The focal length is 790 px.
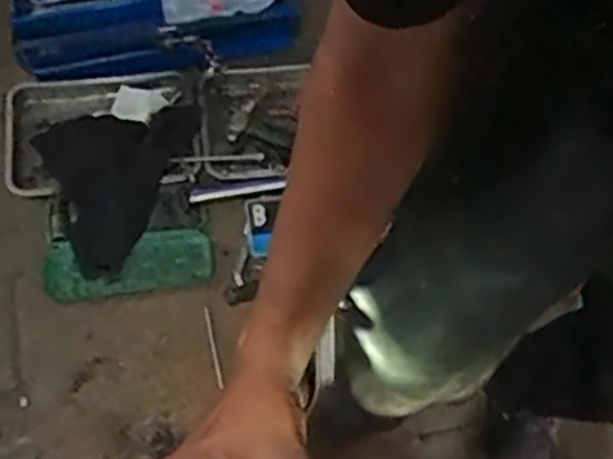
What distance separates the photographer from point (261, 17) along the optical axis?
1.610 metres

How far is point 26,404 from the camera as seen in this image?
4.260 feet

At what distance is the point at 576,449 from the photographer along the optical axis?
1261 mm

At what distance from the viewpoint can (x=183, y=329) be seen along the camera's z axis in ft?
4.542

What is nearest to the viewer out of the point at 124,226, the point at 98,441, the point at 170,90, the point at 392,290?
the point at 392,290

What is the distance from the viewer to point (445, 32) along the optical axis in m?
0.472

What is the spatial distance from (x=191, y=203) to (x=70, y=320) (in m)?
0.292

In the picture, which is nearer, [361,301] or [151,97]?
[361,301]

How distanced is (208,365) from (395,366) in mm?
705

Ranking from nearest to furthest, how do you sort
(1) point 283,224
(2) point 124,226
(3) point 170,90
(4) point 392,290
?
(1) point 283,224 → (4) point 392,290 → (2) point 124,226 → (3) point 170,90

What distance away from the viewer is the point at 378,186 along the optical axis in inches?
21.09

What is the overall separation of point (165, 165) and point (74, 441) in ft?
1.724

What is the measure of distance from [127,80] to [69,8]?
0.171m

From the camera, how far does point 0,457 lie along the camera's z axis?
1.241 metres

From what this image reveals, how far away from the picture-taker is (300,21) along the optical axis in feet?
5.700

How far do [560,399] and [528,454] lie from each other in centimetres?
24.1

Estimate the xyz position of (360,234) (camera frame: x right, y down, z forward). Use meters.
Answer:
(0.038, 0.003, 0.547)

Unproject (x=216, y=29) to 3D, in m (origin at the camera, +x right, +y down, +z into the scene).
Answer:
(-0.170, -0.379, 1.500)

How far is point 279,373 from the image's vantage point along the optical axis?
0.567 m

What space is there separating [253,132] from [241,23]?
217 mm

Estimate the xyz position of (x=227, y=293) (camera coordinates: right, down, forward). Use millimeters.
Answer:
(-138, 112, 1393)

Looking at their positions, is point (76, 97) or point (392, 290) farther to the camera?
point (76, 97)

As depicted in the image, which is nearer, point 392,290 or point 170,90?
point 392,290
